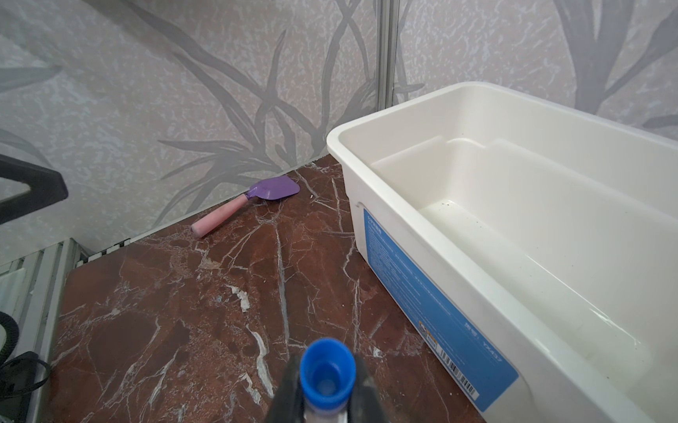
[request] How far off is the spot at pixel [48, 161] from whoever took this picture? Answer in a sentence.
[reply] The spot at pixel [48, 161] lies at roughly 15.7 inches from the camera.
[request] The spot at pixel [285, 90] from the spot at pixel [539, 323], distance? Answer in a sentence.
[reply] distance from the spot at pixel [285, 90] to the spot at pixel [539, 323] is roughly 21.7 inches
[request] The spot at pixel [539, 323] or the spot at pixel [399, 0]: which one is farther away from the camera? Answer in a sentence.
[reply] Of the spot at pixel [539, 323] and the spot at pixel [399, 0], the one with the larger depth is the spot at pixel [399, 0].
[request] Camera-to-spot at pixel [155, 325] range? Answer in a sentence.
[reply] The spot at pixel [155, 325] sits 13.2 inches from the camera.
